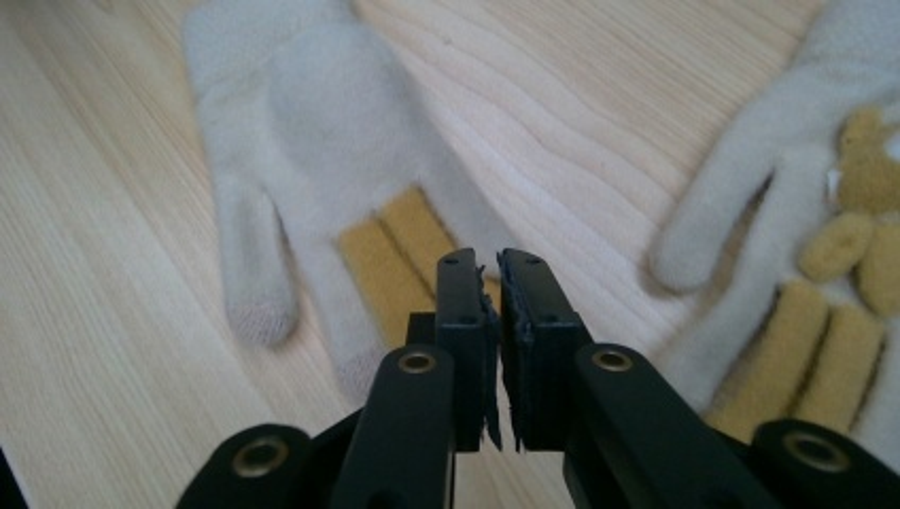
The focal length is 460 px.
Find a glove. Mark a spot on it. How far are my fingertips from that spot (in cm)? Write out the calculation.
Where the fingertips would meet: pixel (485, 281), depth: about 11.2 cm
Glove: pixel (338, 172), depth: about 19.1 cm
Forward = object depth - fingertip depth = 19.1 - 11.2 = 7.9 cm
Right of the fingertips: about -5.5 cm
Down from the fingertips: about -4.0 cm
Total distance = sqrt(forward^2 + right^2 + down^2) = sqrt(7.9^2 + (-5.5)^2 + (-4.0)^2) = 10.4 cm
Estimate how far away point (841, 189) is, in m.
0.165
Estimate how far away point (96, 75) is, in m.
0.217
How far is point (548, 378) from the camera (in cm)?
7.5
